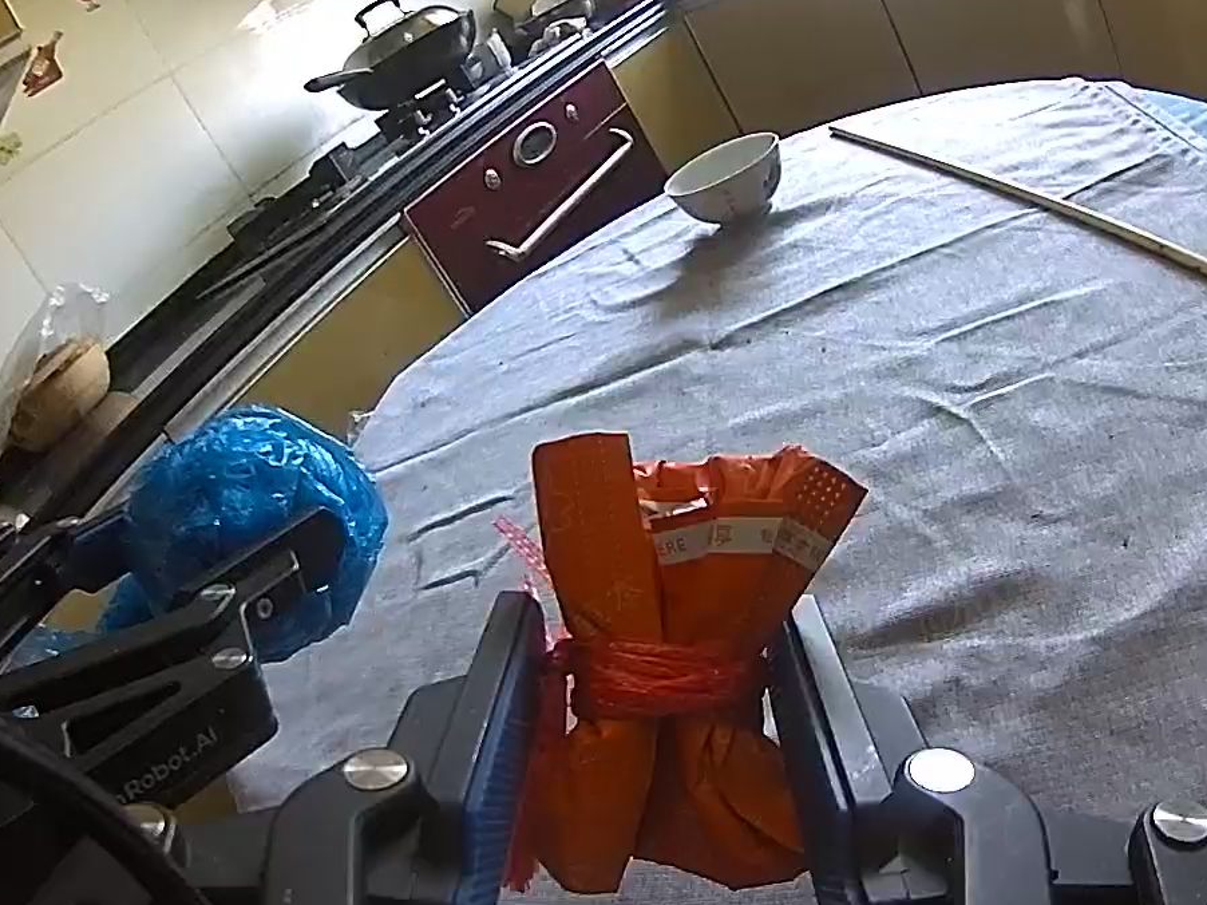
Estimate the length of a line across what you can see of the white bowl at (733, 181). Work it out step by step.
Actual span ≈ 10.0 cm
Edges: (674, 200), (779, 165)
Span in pixels = √((779 - 674)² + (200 - 165)²) = 111 px
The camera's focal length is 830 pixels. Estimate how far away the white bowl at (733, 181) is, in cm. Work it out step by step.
Distance = focal length × actual span / span in pixels = 830 × 10.0 / 111 = 74.8 cm
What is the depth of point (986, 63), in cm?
144.1
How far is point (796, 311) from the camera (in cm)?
56.4
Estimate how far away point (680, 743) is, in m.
0.11
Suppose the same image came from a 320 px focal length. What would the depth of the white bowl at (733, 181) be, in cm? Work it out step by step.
Distance = focal length × actual span / span in pixels = 320 × 10.0 / 111 = 28.8 cm
